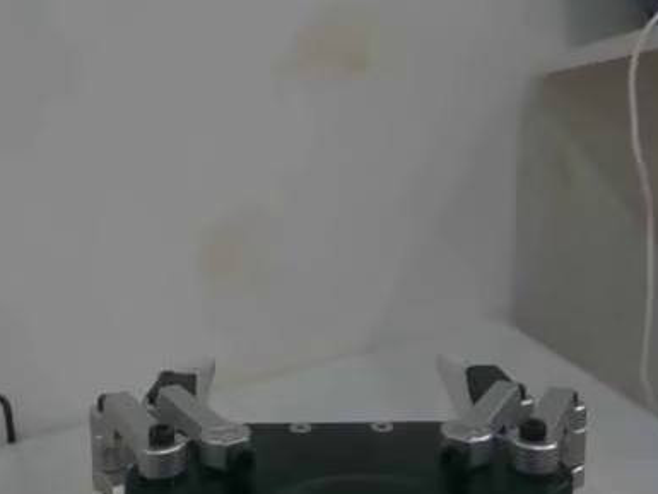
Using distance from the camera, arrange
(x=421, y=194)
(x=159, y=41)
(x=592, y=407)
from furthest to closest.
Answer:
1. (x=421, y=194)
2. (x=159, y=41)
3. (x=592, y=407)

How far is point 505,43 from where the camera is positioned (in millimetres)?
617

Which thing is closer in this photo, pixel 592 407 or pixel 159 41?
pixel 592 407

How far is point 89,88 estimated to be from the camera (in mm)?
526

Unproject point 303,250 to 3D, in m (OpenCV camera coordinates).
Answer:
(-0.028, 0.003, 0.594)

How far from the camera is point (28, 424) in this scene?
1.821 ft

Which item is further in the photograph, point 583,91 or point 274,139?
point 583,91

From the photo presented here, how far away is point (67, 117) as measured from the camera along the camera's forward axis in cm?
52.6

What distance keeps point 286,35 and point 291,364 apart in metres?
0.342

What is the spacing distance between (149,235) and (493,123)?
0.386 meters

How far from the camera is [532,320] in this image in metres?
0.667

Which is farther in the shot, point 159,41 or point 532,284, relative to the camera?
point 532,284

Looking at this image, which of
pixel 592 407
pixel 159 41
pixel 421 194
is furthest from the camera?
pixel 421 194

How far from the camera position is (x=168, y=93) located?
0.543 m

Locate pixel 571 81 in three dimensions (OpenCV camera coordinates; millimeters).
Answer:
(269, -185, 636)

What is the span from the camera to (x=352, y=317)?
2.021 ft

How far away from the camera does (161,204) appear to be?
0.555 metres

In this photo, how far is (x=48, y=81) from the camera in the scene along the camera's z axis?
518 mm

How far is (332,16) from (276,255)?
25.1 cm

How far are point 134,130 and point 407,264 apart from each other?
0.317 metres

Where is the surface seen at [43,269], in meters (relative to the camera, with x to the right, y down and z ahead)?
(-0.281, 0.022, 0.540)

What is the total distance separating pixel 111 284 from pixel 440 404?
33.4cm

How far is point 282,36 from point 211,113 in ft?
0.347
